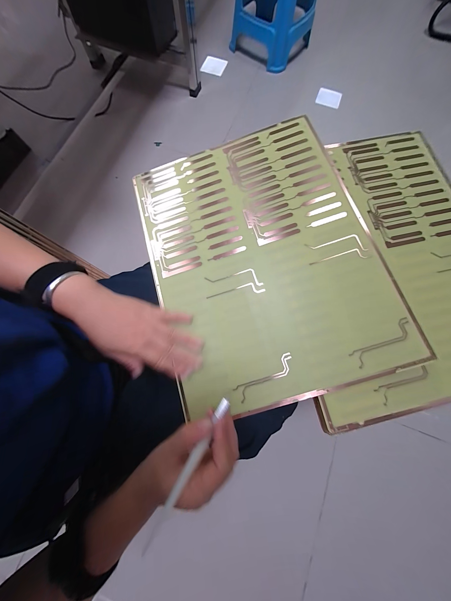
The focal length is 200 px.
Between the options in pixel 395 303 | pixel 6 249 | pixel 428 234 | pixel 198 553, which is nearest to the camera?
pixel 6 249

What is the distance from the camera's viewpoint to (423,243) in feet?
1.02

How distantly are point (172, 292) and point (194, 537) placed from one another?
1.59 m

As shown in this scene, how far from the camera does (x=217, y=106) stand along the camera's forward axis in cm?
108.1

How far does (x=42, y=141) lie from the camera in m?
0.92

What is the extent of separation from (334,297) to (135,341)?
27.6 cm

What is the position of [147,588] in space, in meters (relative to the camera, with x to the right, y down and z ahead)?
(-0.377, 1.399, 0.961)

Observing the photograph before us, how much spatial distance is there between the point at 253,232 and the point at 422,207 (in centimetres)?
28.3

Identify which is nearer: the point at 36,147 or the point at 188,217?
the point at 188,217

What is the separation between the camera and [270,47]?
1.03 metres

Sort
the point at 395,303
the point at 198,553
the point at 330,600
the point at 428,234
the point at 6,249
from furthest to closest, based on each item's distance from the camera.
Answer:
the point at 198,553 > the point at 330,600 > the point at 428,234 > the point at 395,303 > the point at 6,249

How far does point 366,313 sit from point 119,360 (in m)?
0.34

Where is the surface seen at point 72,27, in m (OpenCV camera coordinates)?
(-0.710, -1.265, 0.916)

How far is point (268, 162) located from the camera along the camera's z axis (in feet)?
1.11

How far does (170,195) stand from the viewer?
0.35 m

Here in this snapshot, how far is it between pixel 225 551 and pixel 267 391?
1399mm

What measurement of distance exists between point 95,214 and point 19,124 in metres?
0.46

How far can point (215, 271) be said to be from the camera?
0.31m

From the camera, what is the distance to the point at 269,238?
30.9 cm

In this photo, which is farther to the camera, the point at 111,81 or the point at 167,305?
the point at 111,81

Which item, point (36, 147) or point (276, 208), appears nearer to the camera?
point (276, 208)

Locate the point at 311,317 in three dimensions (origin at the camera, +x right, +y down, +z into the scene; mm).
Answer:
(118, 23, 272)

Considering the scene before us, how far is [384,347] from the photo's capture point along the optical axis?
0.838ft
